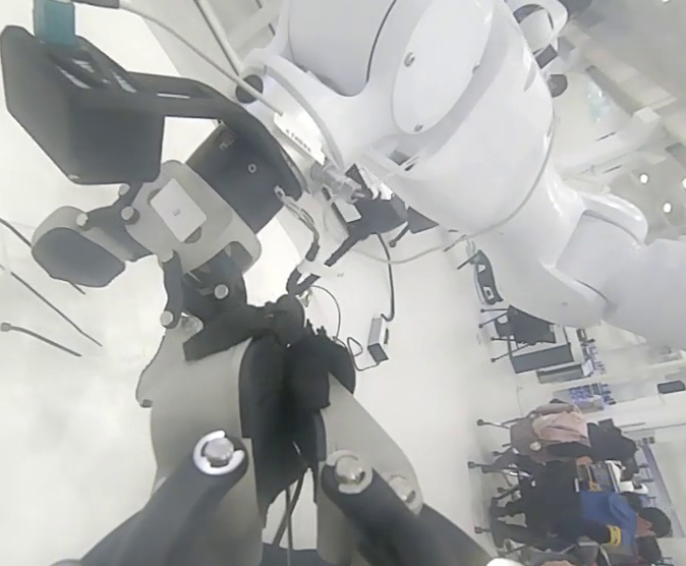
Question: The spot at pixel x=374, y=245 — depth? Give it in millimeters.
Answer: 2998

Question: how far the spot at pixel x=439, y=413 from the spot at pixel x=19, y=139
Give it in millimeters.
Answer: 3008

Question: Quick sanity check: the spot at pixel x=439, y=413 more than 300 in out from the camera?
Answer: No.

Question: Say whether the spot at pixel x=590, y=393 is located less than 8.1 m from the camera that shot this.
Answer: Yes.

